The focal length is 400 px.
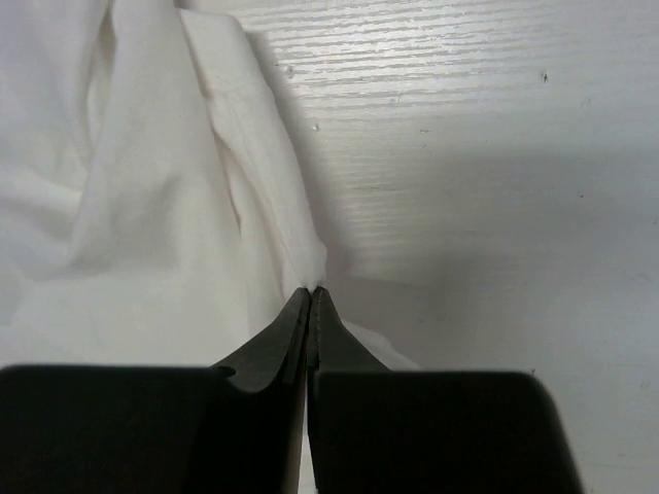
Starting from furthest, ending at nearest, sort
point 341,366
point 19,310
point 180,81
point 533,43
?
point 19,310 > point 180,81 > point 533,43 > point 341,366

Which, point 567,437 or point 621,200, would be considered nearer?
point 621,200

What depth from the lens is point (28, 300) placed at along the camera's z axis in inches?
8.29

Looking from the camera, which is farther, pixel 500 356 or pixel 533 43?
pixel 500 356

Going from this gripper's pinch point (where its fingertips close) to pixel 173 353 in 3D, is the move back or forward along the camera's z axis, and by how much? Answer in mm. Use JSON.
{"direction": "forward", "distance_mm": 51}

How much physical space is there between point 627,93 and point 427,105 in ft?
0.21

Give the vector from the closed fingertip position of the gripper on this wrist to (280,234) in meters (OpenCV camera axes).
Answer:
(-0.013, -0.024, 0.009)

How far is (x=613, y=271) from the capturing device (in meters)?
0.15

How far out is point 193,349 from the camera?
197 mm

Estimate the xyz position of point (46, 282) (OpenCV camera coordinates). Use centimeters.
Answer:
(-14.4, 1.5, 20.3)

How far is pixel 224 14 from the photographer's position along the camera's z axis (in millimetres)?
143

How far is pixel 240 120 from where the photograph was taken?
0.15m

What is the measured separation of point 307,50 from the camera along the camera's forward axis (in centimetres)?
14.5

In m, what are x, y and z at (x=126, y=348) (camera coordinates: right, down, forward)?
(-0.105, 0.049, 0.206)

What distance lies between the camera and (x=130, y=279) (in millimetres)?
192

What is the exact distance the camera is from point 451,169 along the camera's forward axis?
0.484 ft

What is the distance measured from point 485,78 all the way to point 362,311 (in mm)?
100

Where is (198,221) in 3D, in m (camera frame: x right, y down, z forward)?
(-0.056, -0.013, 0.172)

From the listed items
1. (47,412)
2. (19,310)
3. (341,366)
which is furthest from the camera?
(19,310)

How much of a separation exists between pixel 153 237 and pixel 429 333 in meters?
0.13

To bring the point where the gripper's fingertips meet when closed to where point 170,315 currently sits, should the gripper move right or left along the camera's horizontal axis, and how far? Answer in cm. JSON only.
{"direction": "left", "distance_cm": 7.0}

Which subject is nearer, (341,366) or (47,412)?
(47,412)

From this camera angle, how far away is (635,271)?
0.14 m

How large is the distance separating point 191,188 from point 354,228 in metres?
0.07

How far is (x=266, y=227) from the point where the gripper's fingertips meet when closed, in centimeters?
3.6

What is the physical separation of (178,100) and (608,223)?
166mm
